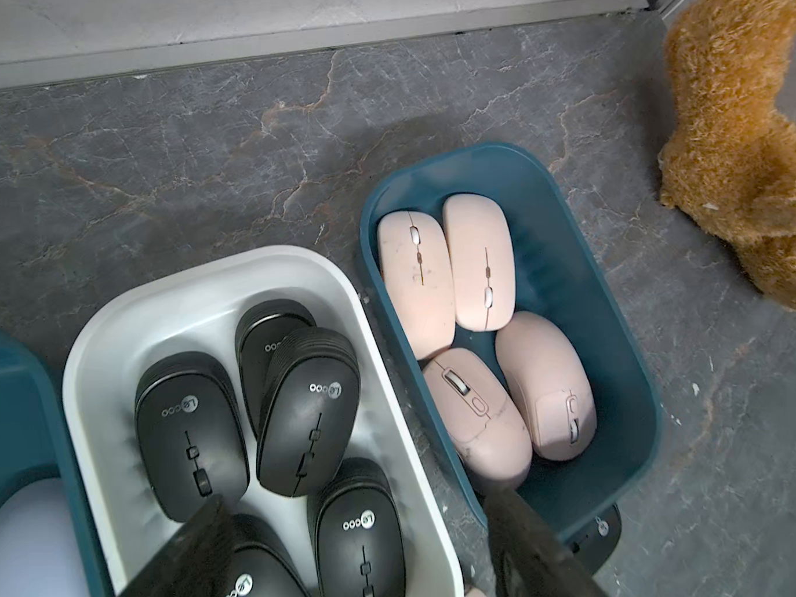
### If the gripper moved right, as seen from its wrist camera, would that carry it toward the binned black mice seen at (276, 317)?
no

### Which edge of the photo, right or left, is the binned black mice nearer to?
left

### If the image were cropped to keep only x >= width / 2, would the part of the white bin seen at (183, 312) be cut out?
yes

